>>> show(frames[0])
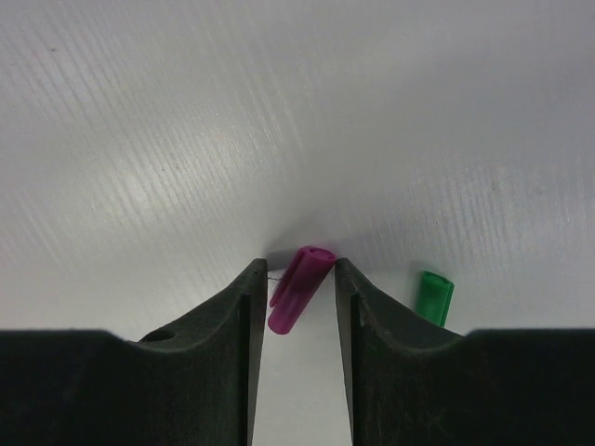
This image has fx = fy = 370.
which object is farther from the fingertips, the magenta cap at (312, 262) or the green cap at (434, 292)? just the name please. green cap
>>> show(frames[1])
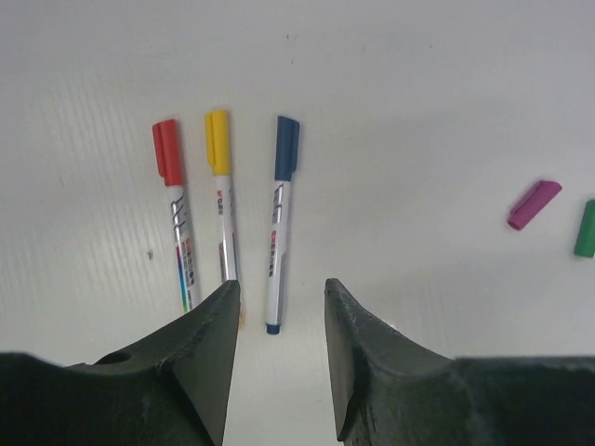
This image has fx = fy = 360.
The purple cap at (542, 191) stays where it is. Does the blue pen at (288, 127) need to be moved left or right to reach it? right
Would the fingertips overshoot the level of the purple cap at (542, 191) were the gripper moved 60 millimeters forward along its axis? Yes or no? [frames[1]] no
